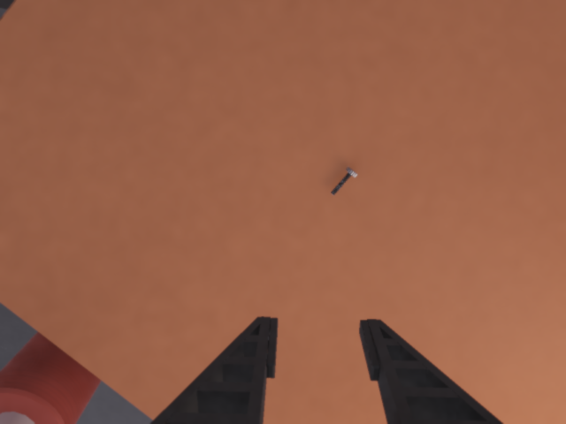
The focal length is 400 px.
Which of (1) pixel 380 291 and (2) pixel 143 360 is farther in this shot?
(2) pixel 143 360

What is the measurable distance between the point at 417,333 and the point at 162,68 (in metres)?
0.298

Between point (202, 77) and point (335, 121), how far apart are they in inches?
3.91

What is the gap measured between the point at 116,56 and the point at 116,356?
0.257 metres

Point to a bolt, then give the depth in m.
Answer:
(344, 179), 0.297 m

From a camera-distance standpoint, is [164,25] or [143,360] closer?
[164,25]

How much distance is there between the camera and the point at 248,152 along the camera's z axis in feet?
0.975

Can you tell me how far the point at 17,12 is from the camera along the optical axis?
26.7 centimetres

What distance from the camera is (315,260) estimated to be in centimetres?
32.7

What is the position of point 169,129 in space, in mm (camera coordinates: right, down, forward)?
(-83, -60, 292)

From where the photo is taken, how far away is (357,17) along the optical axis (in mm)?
265

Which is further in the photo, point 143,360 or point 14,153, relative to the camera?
point 143,360

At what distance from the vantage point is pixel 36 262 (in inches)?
13.03

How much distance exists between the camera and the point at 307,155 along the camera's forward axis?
297 mm

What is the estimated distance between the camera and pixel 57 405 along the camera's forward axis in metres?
0.367

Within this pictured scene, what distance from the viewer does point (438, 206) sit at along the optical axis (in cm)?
31.0

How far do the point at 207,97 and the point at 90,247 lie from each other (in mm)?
157

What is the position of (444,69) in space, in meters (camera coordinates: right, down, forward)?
(0.111, -0.099, 0.276)
